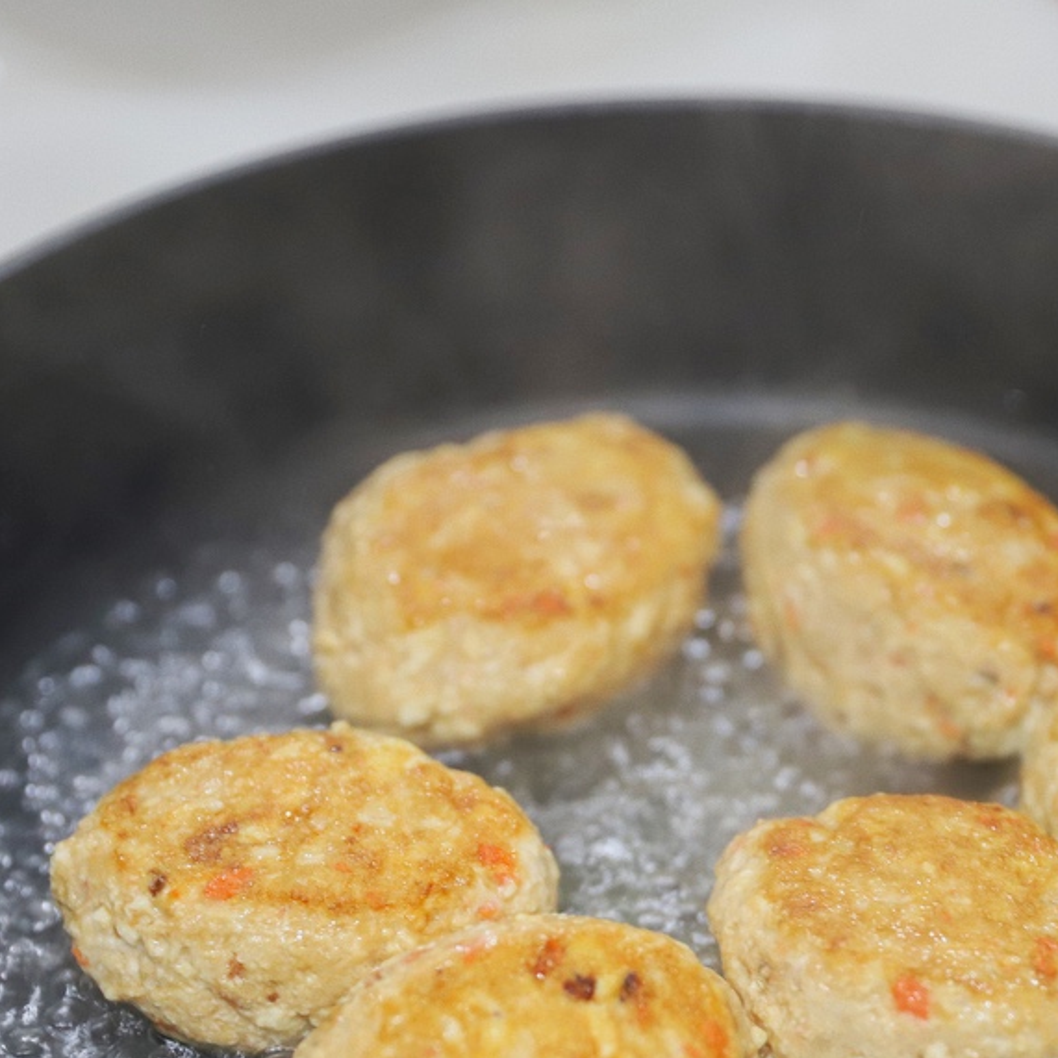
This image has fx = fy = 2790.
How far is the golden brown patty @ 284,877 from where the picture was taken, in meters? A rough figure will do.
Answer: 0.43
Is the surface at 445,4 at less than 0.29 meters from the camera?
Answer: Nope.
